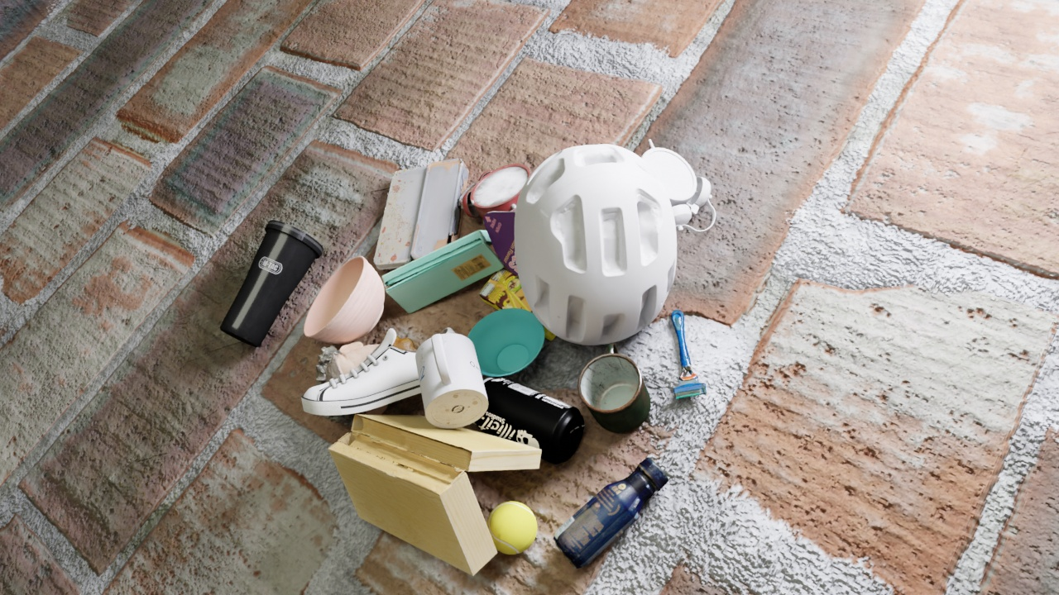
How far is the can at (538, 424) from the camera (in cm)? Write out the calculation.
Edge pixels: (485, 388), (585, 428)
Actual size ≈ 14.7 cm
Size in the image = sqrt((585 - 485)^2 + (428 - 388)^2) = 108 px
Focal length ≈ 760 px
Depth = focal length * actual size / size in the image = 760 * 14.7 / 108 = 103.4 cm
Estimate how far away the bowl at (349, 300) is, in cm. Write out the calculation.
Edge pixels: (352, 257), (351, 342)
Actual size ≈ 13.4 cm
Size in the image = sqrt((352 - 351)^2 + (342 - 257)^2) = 85 px
Depth = focal length * actual size / size in the image = 760 * 13.4 / 85 = 119.8 cm
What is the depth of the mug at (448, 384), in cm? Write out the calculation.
Edge pixels: (439, 333), (460, 428)
Actual size ≈ 12.9 cm
Size in the image = sqrt((460 - 439)^2 + (428 - 333)^2) = 97 px
Depth = focal length * actual size / size in the image = 760 * 12.9 / 97 = 101.1 cm
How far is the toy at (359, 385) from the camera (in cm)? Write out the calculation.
Edge pixels: (327, 416), (414, 352)
Actual size ≈ 16.6 cm
Size in the image = sqrt((414 - 327)^2 + (416 - 352)^2) = 108 px
Depth = focal length * actual size / size in the image = 760 * 16.6 / 108 = 116.8 cm
